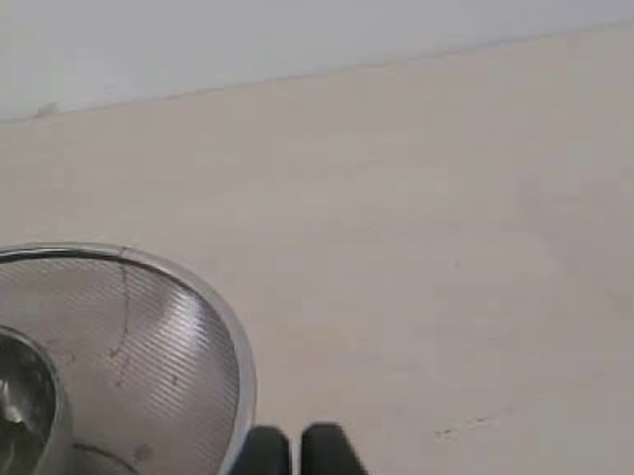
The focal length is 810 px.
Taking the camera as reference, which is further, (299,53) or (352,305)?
(299,53)

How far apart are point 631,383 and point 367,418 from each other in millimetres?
113

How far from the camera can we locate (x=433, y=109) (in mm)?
595

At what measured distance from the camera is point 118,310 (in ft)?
1.191

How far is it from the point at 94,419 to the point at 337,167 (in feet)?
0.820

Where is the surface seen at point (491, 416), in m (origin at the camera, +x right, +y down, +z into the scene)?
(0.073, 0.076, 0.344)

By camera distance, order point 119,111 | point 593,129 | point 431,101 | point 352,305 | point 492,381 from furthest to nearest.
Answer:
point 119,111
point 431,101
point 593,129
point 352,305
point 492,381

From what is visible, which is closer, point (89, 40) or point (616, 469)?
point (616, 469)

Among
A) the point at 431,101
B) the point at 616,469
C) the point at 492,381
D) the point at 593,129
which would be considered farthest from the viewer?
the point at 431,101

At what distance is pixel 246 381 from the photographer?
0.932ft

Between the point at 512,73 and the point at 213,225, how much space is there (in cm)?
26.9

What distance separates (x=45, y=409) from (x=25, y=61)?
1.393 ft

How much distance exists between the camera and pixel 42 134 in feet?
2.172

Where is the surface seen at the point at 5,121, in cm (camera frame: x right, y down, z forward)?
(-26.5, -9.9, 69.3)

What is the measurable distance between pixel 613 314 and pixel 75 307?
249 mm

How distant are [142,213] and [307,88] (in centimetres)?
19.7

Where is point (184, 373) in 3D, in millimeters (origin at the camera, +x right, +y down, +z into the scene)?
(-56, 57, 341)

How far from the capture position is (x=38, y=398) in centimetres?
32.2

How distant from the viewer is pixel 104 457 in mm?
350

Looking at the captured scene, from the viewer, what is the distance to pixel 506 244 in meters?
0.443

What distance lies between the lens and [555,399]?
34.7cm

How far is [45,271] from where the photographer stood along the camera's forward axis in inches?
14.50

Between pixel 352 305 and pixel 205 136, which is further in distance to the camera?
pixel 205 136
